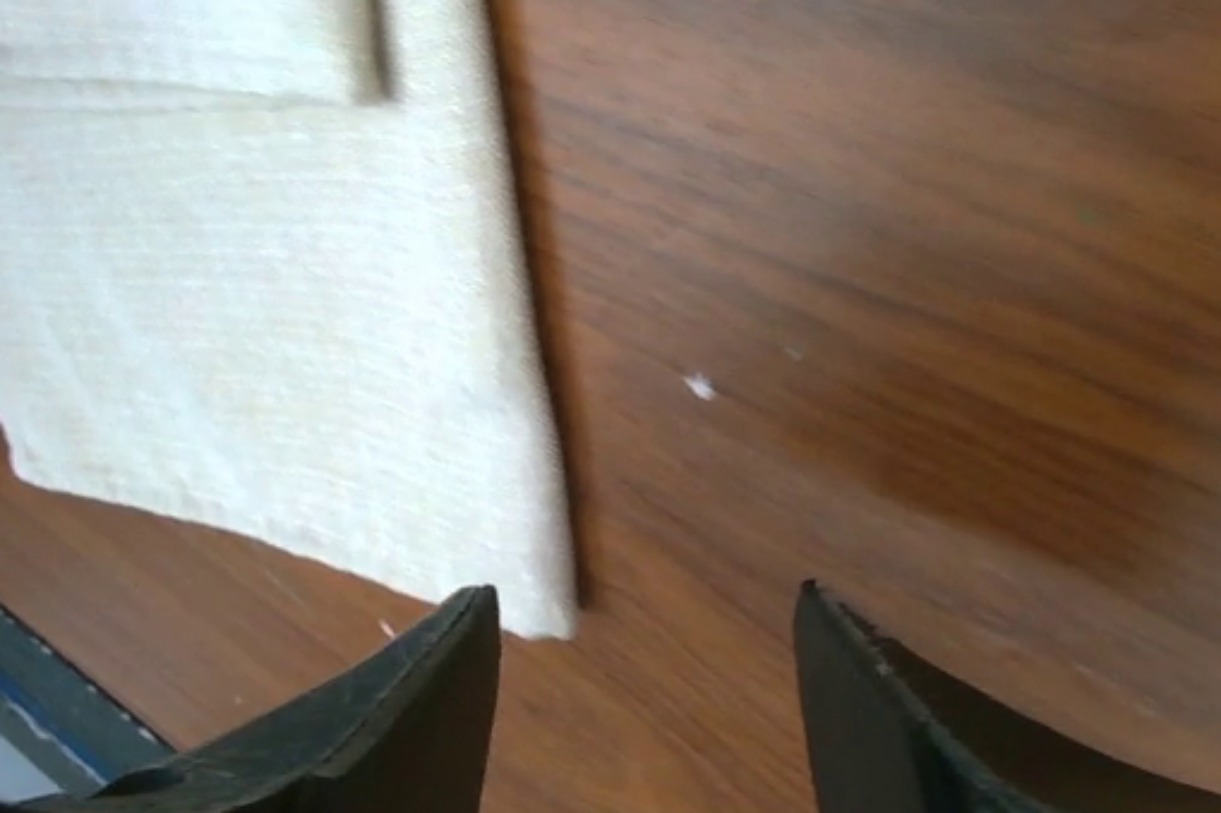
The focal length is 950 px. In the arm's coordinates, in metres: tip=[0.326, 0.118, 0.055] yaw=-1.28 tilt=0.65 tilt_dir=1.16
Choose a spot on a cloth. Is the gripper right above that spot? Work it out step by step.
Cloth: pixel (197, 152)
Where the gripper would land: (762, 492)
Gap right in the picture ≈ -0.150 m
Gap up in the picture ≈ 0.054 m
Picture right, in the arm's axes = (cos(yaw), sin(yaw)) = (cos(-1.28), sin(-1.28)) = (0.287, -0.958)
Picture up, in the arm's axes = (-sin(yaw), cos(yaw)) = (0.958, 0.287)
Move = gap right * picture right + gap up * picture up = -0.150 * (0.287, -0.958) + 0.054 * (0.958, 0.287) = (0.009, 0.159) m
Goal = tip + move = (0.326, 0.118) + (0.009, 0.159) = (0.335, 0.277) m
Length of the move = sqrt(0.009^2 + 0.159^2) = 0.159 m
Lined up (within 0.02 m)? 0.159 >= 0.02, so no
